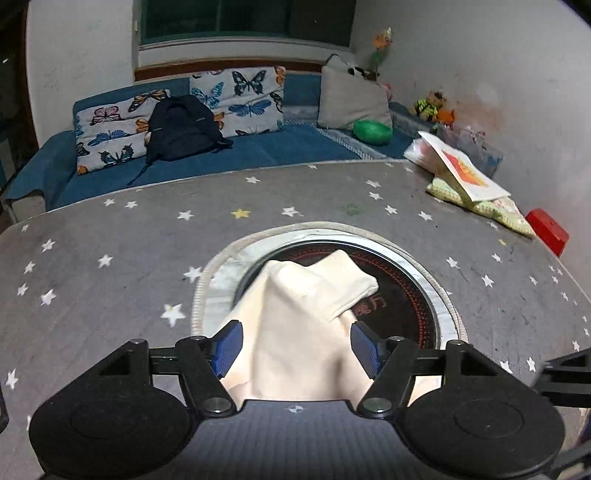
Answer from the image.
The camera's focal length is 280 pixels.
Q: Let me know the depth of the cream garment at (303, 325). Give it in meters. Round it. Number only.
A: 0.24
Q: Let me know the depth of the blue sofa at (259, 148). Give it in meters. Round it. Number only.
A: 1.39
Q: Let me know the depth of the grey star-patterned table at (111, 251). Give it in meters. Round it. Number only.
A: 0.32
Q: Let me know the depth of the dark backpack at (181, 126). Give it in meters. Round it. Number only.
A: 1.20
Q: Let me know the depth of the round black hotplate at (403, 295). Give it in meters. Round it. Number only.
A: 0.33
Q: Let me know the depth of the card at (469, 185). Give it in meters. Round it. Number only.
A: 0.53
